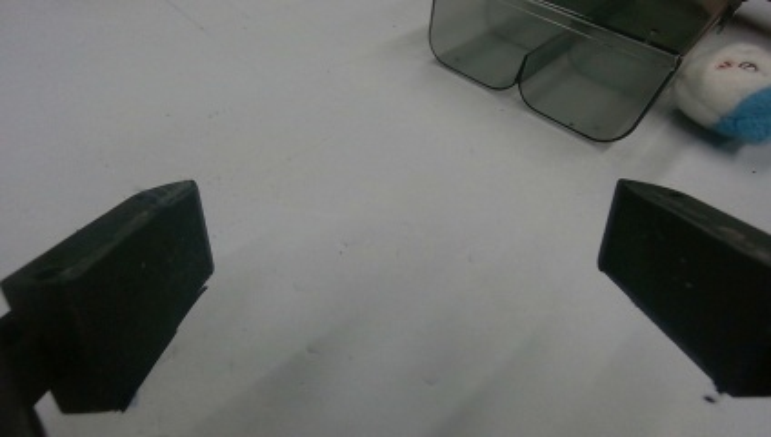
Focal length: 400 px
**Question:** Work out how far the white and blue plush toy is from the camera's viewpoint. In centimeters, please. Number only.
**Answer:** 18.5

